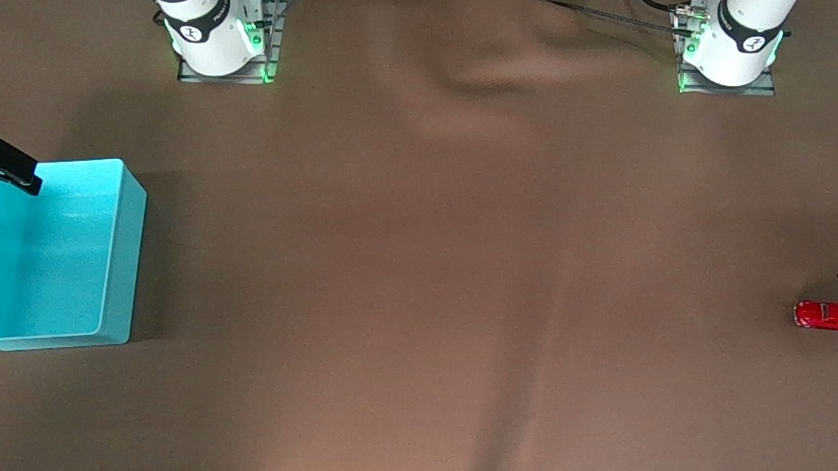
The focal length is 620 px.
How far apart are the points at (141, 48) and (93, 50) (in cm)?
10.7
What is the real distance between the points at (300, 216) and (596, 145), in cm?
58.2
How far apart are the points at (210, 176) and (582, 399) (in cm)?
81.2
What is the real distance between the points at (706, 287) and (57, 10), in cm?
144.0
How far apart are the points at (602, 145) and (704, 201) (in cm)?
22.0
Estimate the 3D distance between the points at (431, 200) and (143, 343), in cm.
57.0
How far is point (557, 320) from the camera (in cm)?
109.1
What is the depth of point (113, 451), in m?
1.016
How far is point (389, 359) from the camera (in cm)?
106.9
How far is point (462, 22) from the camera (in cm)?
128.5
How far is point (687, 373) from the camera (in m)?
1.062
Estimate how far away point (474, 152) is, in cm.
119.5
